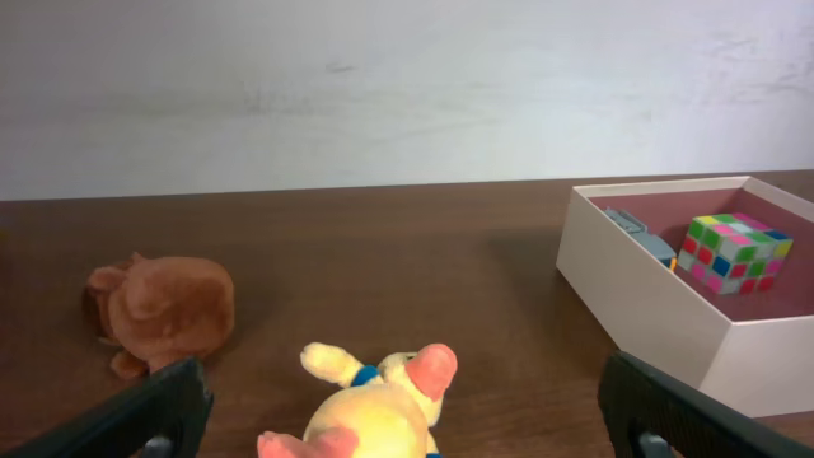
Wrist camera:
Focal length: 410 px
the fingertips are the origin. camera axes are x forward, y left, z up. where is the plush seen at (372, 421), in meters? (0.109, 0.017, -0.062)
